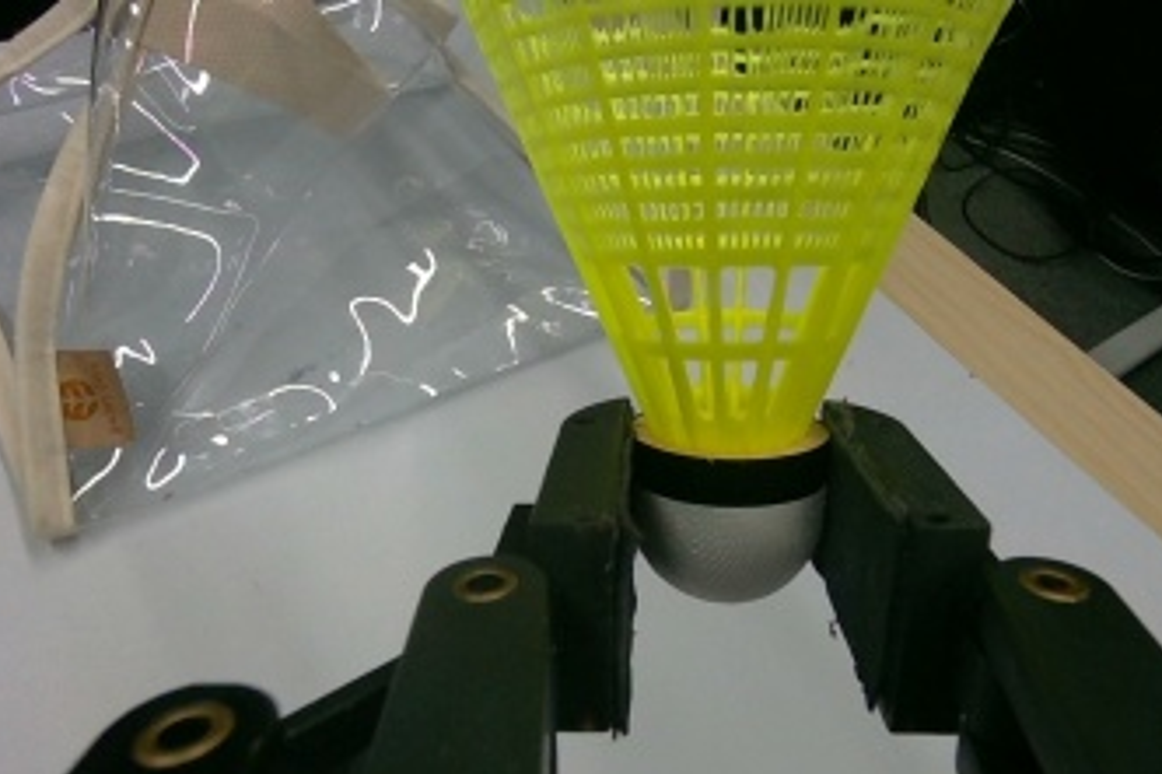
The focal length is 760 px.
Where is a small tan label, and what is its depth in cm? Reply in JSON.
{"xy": [85, 401], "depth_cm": 23.9}
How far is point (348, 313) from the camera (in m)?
0.313
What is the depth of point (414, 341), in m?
0.310
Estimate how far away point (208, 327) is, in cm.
29.6
